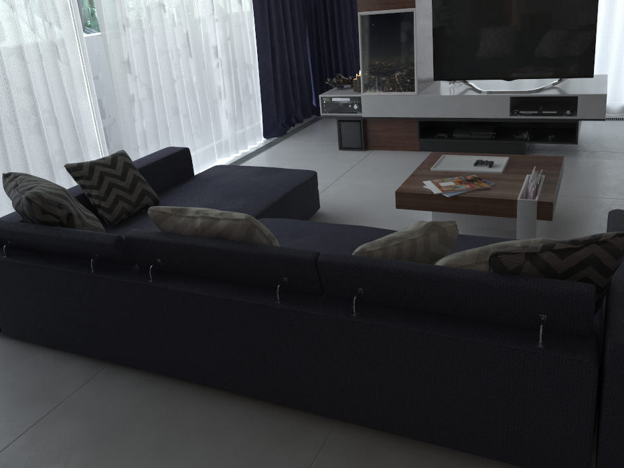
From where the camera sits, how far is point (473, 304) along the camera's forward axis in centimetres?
178

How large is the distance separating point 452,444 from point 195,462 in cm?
83

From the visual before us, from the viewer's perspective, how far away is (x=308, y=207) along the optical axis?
3.78 m

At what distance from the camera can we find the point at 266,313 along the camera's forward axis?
203 cm

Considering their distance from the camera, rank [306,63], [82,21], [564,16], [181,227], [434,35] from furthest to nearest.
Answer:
1. [306,63]
2. [434,35]
3. [564,16]
4. [82,21]
5. [181,227]

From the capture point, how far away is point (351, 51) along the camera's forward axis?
652cm

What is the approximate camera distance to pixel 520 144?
4.76 metres

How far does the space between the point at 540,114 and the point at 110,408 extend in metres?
3.75

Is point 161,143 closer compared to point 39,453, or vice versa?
point 39,453

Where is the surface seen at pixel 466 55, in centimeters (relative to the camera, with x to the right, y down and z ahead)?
(127, -147, 480)

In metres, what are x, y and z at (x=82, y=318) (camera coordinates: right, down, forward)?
(-0.96, 0.35, 2.48)

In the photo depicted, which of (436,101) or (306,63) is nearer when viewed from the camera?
(436,101)

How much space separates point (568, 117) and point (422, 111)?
1.12m

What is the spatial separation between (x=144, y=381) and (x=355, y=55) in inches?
196

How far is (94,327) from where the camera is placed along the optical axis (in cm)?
247

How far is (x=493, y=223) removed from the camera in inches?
137

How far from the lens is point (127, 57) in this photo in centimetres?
409

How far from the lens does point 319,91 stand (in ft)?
22.4

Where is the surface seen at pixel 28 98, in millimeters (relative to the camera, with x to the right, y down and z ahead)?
(-1720, -819, 3508)

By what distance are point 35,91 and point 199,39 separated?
204cm

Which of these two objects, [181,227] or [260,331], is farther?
[181,227]

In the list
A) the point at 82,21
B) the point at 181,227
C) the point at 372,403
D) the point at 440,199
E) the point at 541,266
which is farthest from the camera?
the point at 82,21

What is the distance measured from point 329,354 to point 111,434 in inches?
33.7
